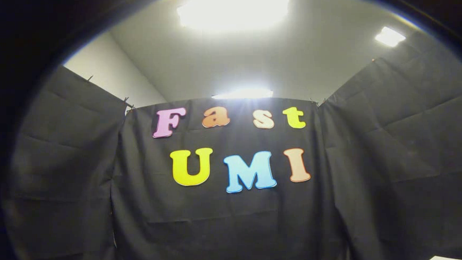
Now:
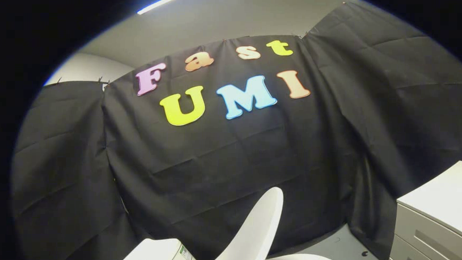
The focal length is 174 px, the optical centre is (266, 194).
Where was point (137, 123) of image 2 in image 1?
[146, 168]
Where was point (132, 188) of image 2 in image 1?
[125, 228]
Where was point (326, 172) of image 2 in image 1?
[307, 255]
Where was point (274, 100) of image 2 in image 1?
[274, 182]
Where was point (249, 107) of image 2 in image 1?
[249, 185]
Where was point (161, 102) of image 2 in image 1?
[172, 154]
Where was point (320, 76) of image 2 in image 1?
[325, 157]
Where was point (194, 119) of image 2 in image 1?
[197, 183]
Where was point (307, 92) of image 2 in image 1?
[307, 176]
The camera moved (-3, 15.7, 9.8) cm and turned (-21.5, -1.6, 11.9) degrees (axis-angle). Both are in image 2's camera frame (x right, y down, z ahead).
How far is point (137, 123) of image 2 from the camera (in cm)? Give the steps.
In image 1: (146, 168)
Lens distortion: too large to triangulate
Depth by eye ~ 87.7 cm
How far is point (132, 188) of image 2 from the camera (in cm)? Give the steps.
In image 1: (125, 228)
Lens distortion: too large to triangulate
Depth by eye ~ 89.0 cm
